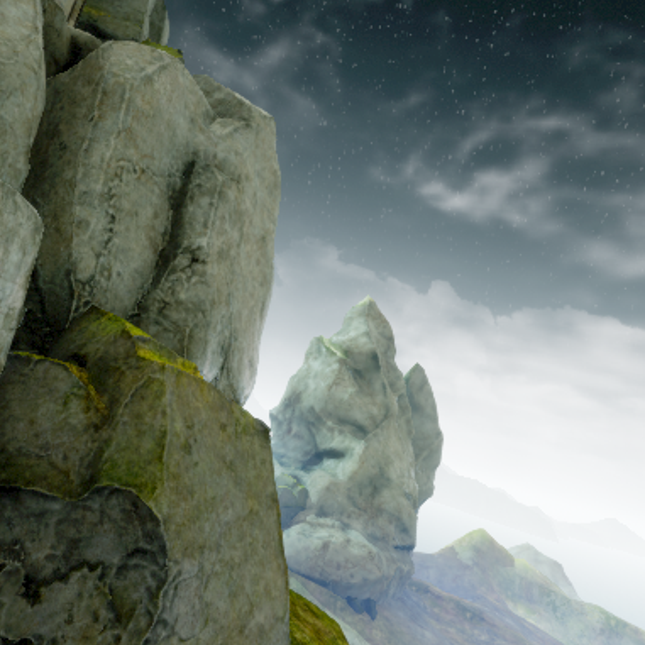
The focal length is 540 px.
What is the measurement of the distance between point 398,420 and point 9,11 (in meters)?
58.3

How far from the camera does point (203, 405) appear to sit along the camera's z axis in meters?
8.75

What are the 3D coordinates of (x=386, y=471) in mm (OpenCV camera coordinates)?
(5642, 13988, 55492)

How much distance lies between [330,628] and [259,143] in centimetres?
1238

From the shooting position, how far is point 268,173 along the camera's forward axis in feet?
53.8

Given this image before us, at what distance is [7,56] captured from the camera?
25.9 feet

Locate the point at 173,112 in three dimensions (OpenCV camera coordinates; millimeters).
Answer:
(-3461, -4881, 11768)

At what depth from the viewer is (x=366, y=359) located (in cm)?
6159

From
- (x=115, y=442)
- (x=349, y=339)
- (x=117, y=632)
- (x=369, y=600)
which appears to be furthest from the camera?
(x=349, y=339)

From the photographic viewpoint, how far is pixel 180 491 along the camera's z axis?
7.60 metres

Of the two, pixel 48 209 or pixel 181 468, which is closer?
pixel 181 468

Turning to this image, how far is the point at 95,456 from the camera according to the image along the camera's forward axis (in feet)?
23.9

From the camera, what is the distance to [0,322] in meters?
6.15

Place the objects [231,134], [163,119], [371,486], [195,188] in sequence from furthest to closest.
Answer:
[371,486]
[231,134]
[195,188]
[163,119]

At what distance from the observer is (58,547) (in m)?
6.79

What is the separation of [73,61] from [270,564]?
11304 mm

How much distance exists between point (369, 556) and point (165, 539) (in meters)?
43.9

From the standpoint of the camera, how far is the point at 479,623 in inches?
2252

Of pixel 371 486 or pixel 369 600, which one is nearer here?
pixel 369 600

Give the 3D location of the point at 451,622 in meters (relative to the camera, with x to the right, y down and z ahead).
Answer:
(11.06, 26.98, 55.22)

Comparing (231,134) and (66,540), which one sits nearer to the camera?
(66,540)

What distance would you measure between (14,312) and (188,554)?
3.96 m

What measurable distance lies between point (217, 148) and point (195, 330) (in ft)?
16.4
